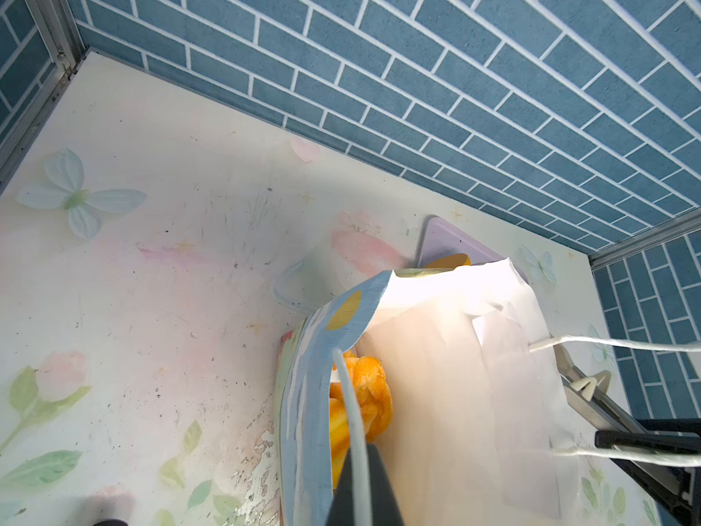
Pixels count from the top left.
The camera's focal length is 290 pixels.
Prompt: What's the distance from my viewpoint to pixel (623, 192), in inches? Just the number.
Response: 24.7

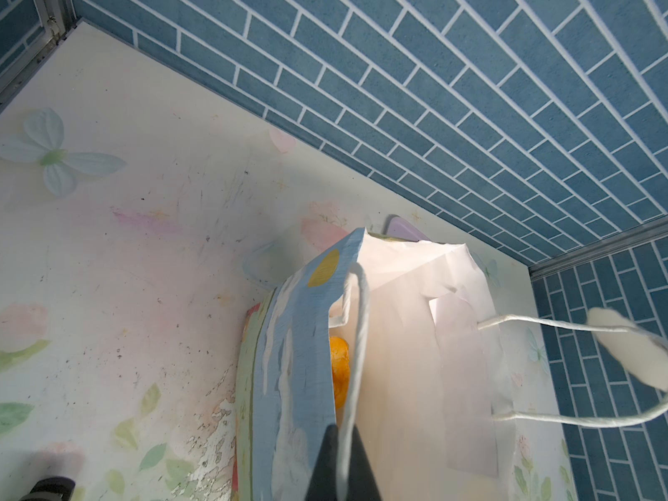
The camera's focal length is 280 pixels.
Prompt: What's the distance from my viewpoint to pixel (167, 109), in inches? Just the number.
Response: 18.6

